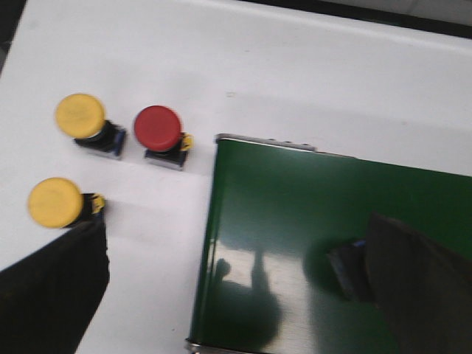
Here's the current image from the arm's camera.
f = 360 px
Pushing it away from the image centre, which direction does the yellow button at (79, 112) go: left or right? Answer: Left.
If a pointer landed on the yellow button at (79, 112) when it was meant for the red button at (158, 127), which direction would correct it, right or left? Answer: Right.
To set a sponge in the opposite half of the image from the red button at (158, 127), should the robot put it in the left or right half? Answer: Right.
